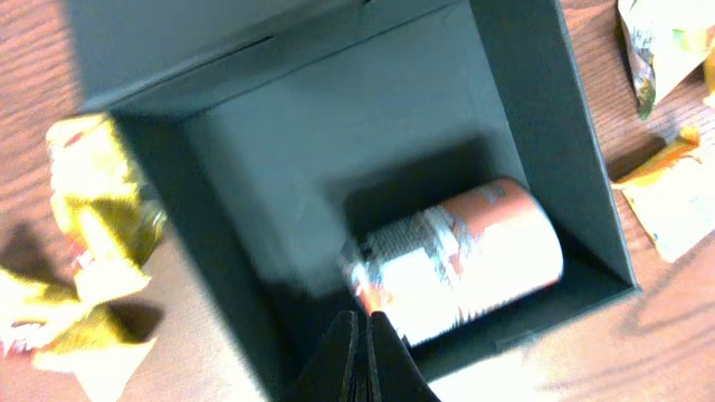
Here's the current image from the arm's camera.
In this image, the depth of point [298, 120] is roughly 0.227 meters.
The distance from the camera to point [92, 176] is 0.201 meters.
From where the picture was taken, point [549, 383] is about 0.279 meters away.
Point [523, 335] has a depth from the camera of 0.181 meters.
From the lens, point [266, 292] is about 0.245 meters away.
